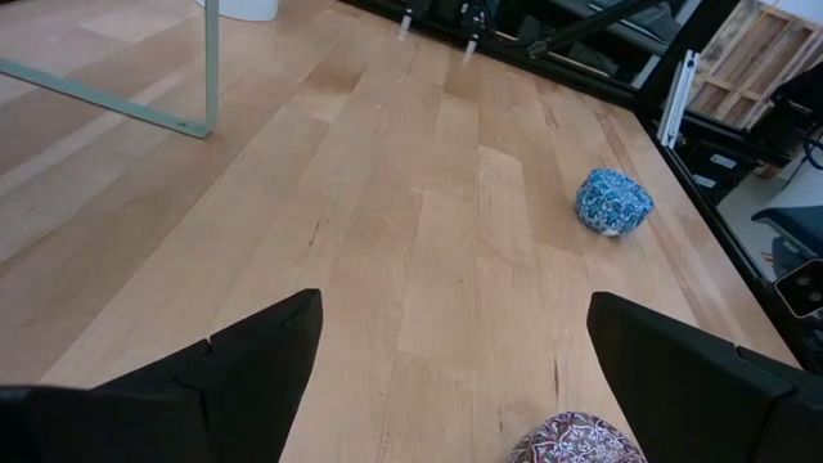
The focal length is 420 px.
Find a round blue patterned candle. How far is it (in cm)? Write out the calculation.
Pixel: (615, 205)
Endpoints: (584, 184), (639, 223)
Span in the image = sqrt((639 - 584)**2 + (223 - 184)**2) = 67 px
Real span ~ 5.9 cm
Distance from the camera = focal length * real span / span in the image = 420 * 5.9 / 67 = 37.0 cm
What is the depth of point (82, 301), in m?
0.195
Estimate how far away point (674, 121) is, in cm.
64.2
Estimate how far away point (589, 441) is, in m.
0.175
